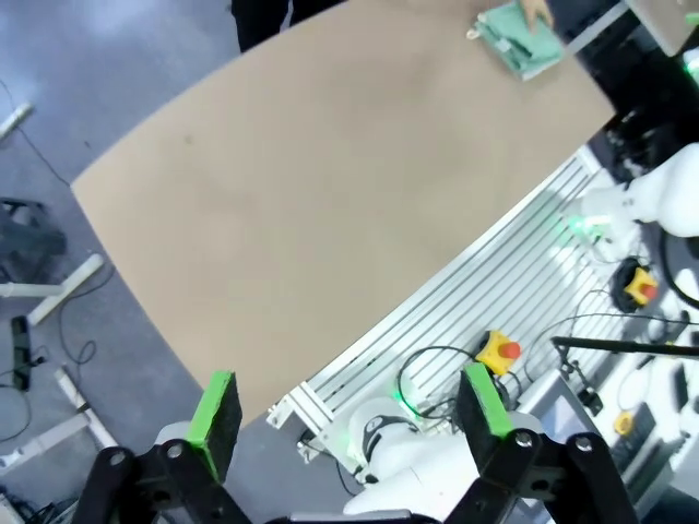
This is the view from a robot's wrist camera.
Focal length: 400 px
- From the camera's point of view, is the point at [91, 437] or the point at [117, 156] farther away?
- the point at [91, 437]
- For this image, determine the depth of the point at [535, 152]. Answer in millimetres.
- 794 mm
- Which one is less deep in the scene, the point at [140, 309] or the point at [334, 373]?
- the point at [334, 373]
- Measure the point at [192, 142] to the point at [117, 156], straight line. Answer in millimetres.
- 164 mm
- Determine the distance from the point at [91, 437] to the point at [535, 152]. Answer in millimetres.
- 1987 mm
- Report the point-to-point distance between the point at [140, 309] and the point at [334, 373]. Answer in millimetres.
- 1058 mm
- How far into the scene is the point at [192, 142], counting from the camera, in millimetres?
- 701 mm
